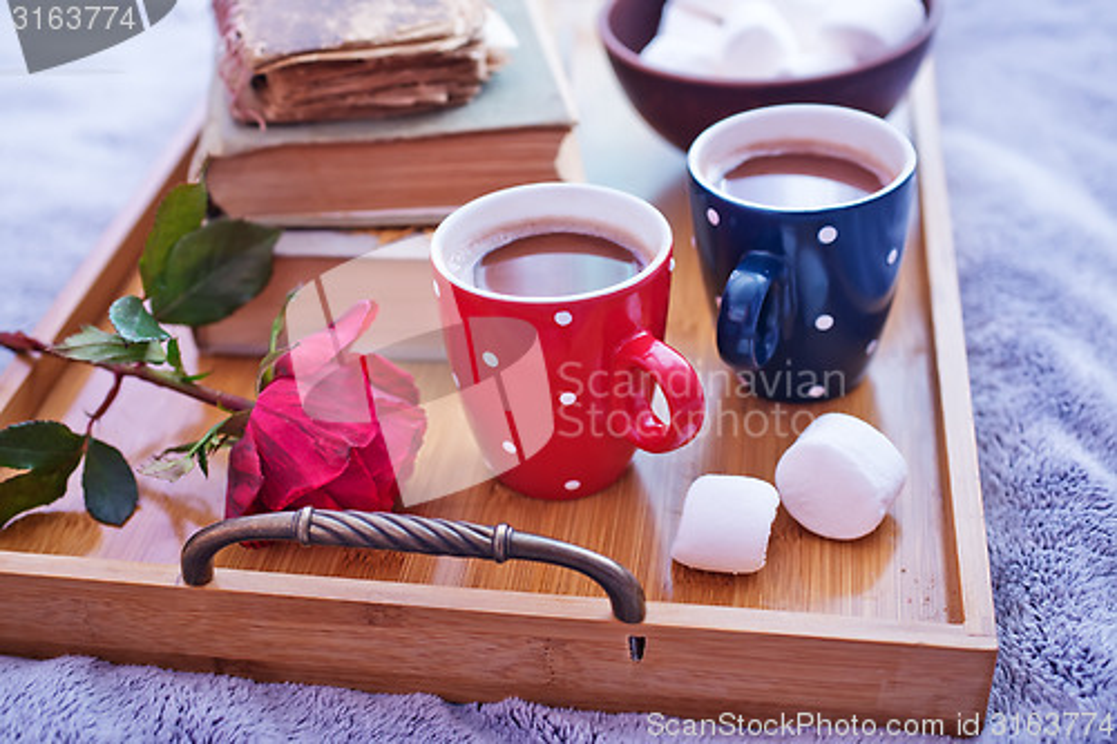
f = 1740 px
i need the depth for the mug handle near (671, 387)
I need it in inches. 21 inches
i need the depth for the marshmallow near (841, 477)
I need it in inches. 22 inches
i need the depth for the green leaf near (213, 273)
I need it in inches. 25 inches
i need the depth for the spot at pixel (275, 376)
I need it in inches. 22 inches
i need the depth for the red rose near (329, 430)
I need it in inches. 21 inches
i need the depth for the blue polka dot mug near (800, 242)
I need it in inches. 22 inches
